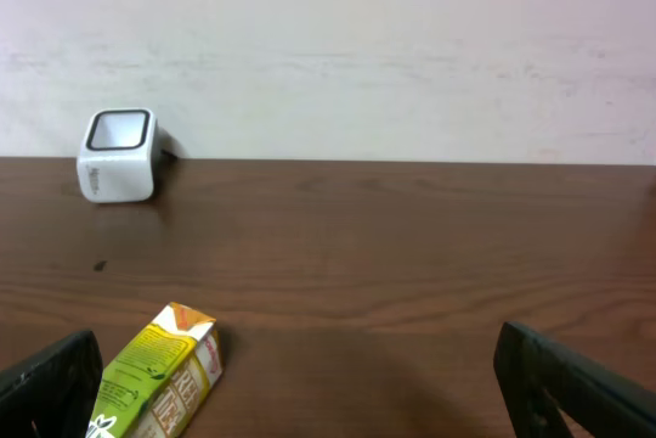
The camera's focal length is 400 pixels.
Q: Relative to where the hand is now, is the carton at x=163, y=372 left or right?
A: left
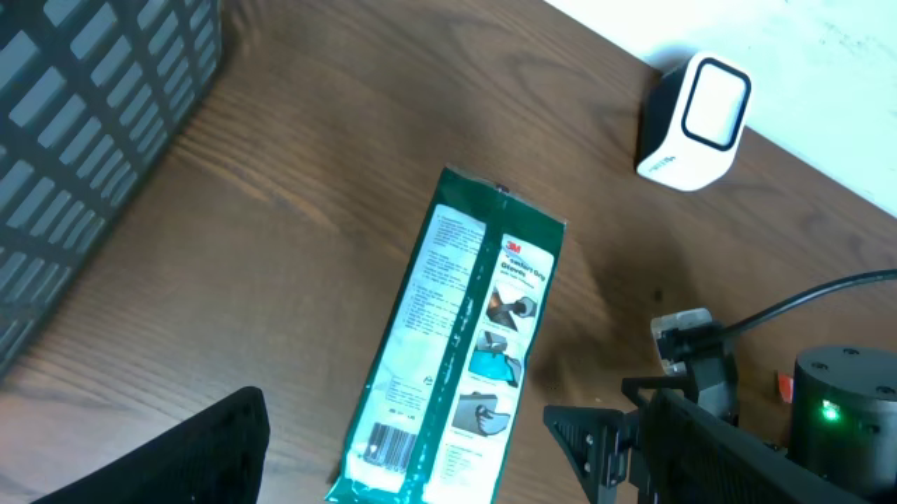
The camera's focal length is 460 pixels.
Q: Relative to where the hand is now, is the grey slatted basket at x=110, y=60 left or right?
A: left
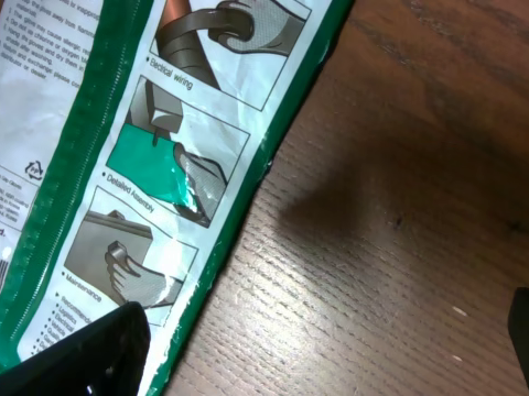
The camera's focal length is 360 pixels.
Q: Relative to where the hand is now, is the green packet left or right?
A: left
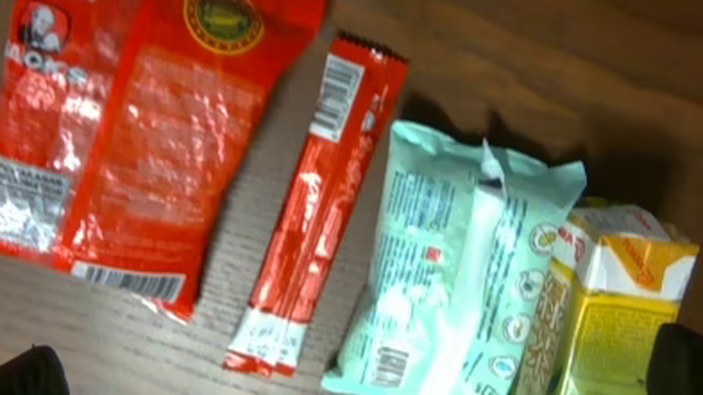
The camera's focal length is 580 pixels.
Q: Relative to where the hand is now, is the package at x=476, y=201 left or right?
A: right
